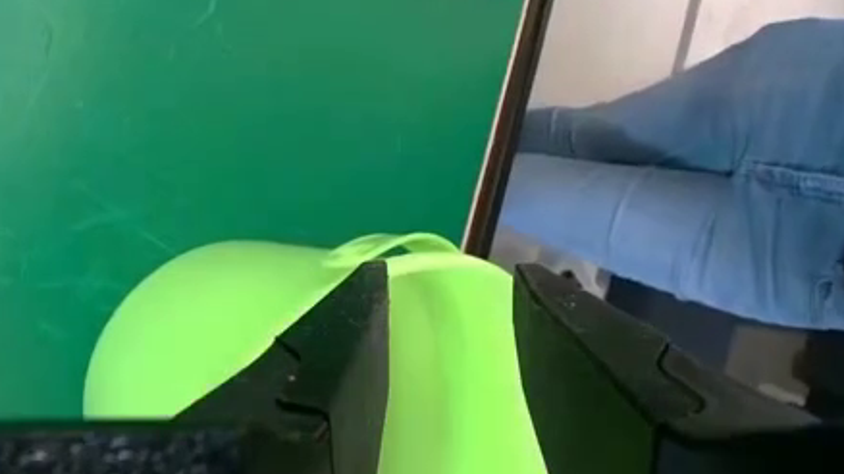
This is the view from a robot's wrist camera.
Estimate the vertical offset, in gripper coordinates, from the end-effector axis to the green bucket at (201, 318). 4.4cm down
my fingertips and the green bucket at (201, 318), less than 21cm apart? yes
